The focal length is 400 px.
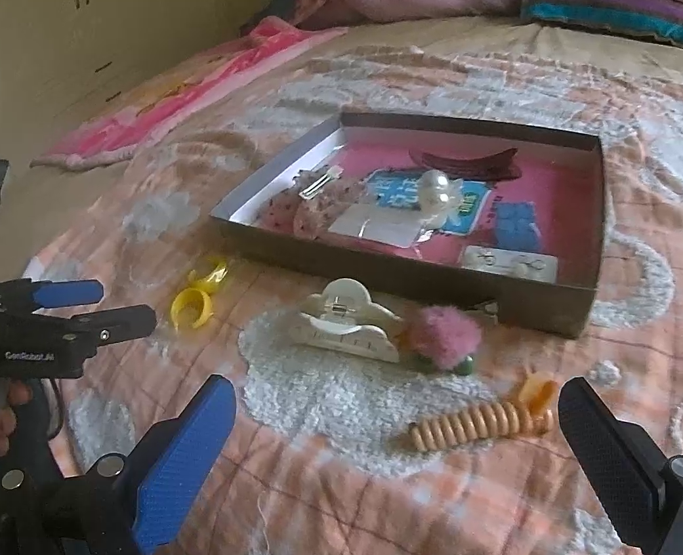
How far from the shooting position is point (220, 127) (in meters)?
0.638

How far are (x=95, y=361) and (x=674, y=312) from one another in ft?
1.490

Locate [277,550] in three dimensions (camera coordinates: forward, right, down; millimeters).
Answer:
(180, -40, 146)

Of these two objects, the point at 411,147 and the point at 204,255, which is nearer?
the point at 204,255

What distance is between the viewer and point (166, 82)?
1.125m

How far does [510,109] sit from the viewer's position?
0.471m

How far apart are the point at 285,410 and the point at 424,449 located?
88 mm

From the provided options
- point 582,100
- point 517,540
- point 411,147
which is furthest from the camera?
point 582,100

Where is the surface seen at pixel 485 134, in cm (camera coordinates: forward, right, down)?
(38.3, 14.7, -15.1)

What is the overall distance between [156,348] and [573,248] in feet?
1.084

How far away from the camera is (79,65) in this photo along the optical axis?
172.6 centimetres

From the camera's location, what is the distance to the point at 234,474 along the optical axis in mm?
212

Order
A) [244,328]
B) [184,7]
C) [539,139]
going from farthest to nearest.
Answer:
[184,7] > [539,139] > [244,328]

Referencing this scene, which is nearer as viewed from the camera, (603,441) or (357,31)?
(603,441)

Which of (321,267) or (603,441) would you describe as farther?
(321,267)

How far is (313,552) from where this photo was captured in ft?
0.571

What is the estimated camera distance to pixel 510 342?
0.228 metres

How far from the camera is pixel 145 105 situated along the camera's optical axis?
0.948 metres

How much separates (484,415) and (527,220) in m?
0.145

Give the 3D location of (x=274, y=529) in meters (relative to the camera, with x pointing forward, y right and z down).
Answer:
(0.187, -0.041, 0.136)

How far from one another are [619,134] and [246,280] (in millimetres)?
451

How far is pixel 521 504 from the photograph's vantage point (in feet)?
0.522

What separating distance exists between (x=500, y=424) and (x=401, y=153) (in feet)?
1.039
